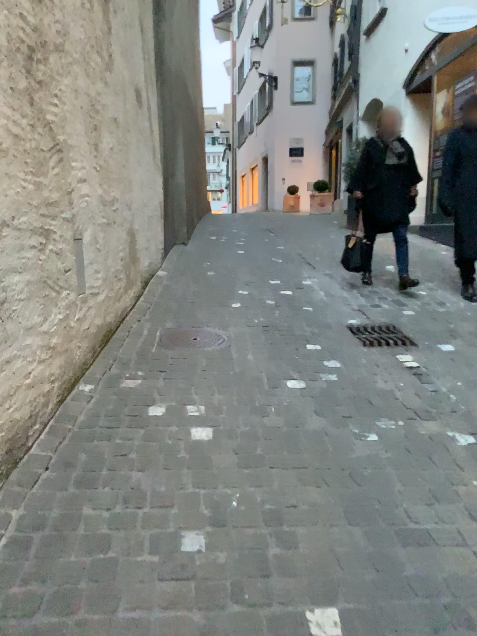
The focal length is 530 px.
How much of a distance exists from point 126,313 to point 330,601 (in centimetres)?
288

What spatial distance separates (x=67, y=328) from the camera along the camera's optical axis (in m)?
2.53

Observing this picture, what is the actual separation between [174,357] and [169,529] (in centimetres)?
154

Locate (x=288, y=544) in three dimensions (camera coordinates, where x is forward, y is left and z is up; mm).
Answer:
(1633, -157, -723)

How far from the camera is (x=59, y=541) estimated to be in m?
1.60

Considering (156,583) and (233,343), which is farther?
(233,343)

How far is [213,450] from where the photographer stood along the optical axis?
2.16 metres

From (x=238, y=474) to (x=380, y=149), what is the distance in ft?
12.4

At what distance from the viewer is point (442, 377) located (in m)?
2.98

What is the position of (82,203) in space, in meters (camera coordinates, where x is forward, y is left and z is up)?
(2.82, 0.83, 0.57)

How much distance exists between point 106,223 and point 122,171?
69cm

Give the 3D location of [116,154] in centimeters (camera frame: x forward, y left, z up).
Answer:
(374, 86, 111)

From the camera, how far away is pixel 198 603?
1.40 meters

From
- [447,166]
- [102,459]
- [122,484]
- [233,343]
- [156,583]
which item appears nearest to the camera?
[156,583]

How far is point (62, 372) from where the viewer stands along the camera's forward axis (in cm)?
244

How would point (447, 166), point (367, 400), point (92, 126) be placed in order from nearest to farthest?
point (367, 400) → point (92, 126) → point (447, 166)

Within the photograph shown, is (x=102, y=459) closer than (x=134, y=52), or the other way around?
(x=102, y=459)

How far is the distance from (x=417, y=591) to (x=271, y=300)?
3153 millimetres

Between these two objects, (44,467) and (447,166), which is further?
(447,166)

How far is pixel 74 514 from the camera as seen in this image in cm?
173

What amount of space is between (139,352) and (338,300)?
2022 mm

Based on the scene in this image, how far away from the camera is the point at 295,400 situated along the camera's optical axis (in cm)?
264

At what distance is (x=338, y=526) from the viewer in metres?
1.72
